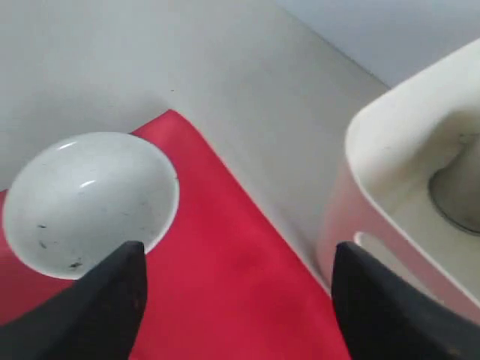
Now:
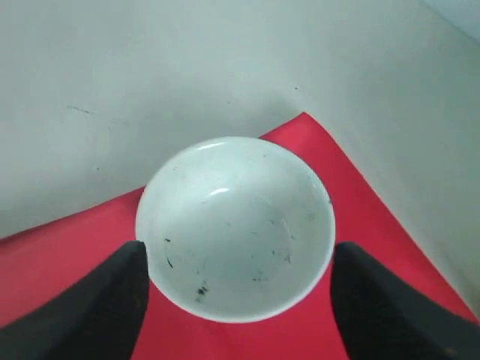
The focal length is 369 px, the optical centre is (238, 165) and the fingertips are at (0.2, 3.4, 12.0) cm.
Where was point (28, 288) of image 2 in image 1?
out of view
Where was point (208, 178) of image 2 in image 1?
[80, 171]
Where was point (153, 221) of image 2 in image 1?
[24, 211]
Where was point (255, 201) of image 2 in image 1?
[126, 187]
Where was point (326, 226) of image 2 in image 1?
[173, 198]
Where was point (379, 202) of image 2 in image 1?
[232, 178]
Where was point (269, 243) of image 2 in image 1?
[139, 221]
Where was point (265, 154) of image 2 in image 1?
[126, 145]
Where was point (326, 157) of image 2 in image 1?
[190, 146]
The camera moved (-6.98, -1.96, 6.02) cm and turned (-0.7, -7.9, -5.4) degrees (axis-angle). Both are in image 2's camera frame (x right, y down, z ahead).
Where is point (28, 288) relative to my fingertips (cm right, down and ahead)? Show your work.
Same point in image 1: out of view, so can't triangulate
Estimated depth ≈ 25.5 cm
Right of the camera ≈ -14.4 cm
Down from the camera ≈ 8.4 cm
Offset = (right, down, depth) − fingertips = (-14.4, 8.4, 25.5) − (0.2, 3.4, 12.0) = (-14.6, 5.0, 13.5) cm
Between the fingers? no
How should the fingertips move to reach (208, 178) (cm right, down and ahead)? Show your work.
Same point in image 1: (80, 171)
Lens distortion: small
Without the rotation = (80, 171) rotated by (0.7, 7.9, 5.4) degrees = (137, 154)
Parallax in x = 137 − 208 = -71 px
Pixels from centre = 137 − 238 = -101 px
Depth = (focal length × move right − pixels from centre × move ahead) / parallax = (369 × (-6.98) − (-101) × 6.02) / (-71) = (-2575.62 − (-608.02)) / (-71) = -1967.6 / (-71) = 27.7 cm
Right of the camera = (x − centre x) × depth / focal length = (208 − 238) × 27.7 / 369 = -2.3 cm
Down from the camera = (y − centre y) × depth / focal length = (178 − 165) × 27.7 / 369 = 1.0 cm
Offset = (right, down, depth) − fingertips = (-2.3, 1.0, 27.7) − (0.2, 3.4, 12.0) = (-2.5, -2.4, 15.7) cm
Between the fingers? no
